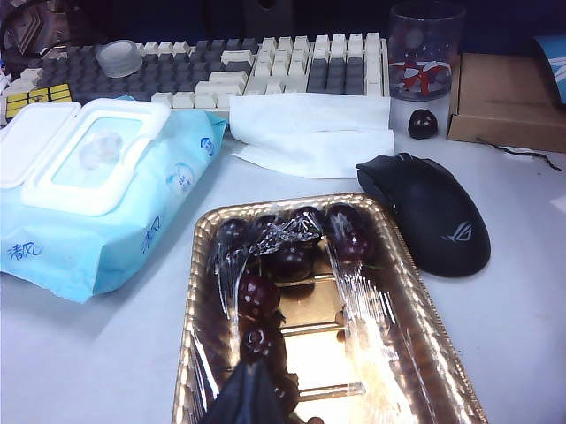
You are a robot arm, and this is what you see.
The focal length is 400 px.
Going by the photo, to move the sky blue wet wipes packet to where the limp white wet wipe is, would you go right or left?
right
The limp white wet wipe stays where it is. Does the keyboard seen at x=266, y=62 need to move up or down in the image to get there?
down
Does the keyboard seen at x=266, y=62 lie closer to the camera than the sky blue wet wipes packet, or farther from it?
farther
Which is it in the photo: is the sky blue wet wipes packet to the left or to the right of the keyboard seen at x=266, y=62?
left
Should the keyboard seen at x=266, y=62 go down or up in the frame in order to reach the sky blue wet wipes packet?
down
